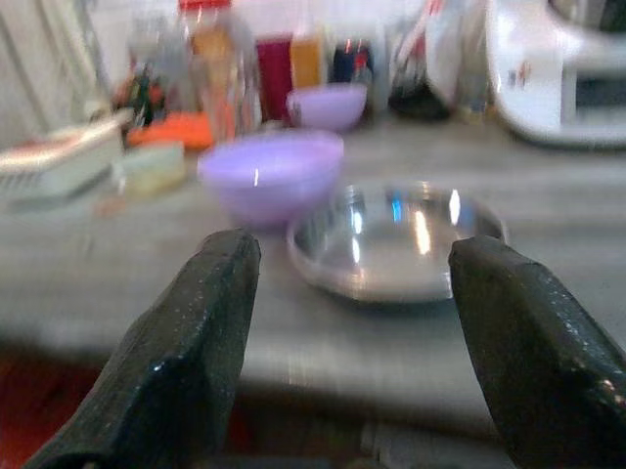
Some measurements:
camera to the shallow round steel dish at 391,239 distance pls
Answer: Roughly 319 mm
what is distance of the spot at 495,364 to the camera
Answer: Roughly 77 mm
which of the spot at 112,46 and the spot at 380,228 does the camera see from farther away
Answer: The spot at 112,46
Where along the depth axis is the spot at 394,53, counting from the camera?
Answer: Roughly 734 mm
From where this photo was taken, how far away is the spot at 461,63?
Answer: Roughly 711 mm
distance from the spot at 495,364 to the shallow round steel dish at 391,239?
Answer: Roughly 245 mm
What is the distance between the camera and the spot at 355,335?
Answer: Roughly 237 mm
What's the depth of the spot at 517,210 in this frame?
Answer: Roughly 357 mm
